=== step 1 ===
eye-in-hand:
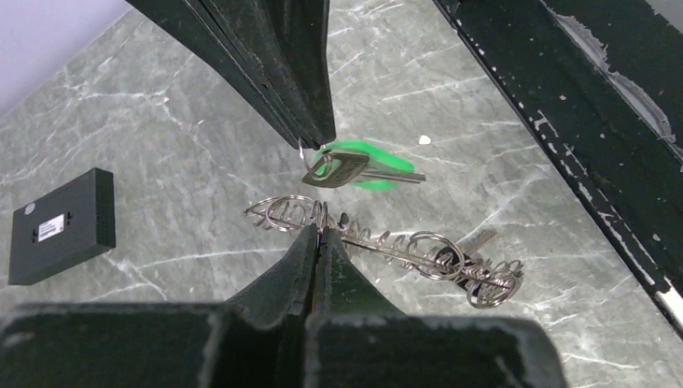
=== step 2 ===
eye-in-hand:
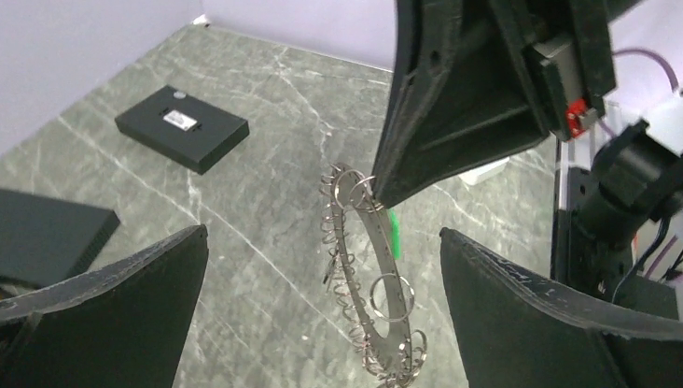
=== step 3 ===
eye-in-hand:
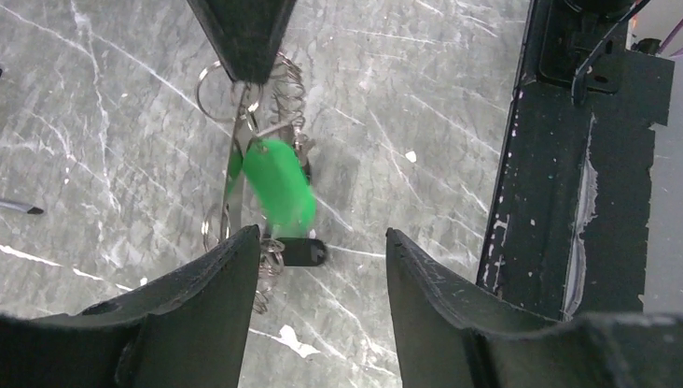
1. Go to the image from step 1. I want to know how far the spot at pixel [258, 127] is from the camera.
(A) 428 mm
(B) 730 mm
(A)
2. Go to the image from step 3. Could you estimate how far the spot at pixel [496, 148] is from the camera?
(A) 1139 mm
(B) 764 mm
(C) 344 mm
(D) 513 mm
(C)
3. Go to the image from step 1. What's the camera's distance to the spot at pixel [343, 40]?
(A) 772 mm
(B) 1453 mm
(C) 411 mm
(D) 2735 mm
(C)
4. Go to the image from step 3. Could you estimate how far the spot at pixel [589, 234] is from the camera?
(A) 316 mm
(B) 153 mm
(A)
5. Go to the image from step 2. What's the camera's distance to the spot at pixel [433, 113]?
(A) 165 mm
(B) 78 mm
(A)
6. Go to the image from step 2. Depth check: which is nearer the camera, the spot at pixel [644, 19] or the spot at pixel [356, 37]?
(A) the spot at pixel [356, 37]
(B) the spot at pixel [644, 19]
(B)
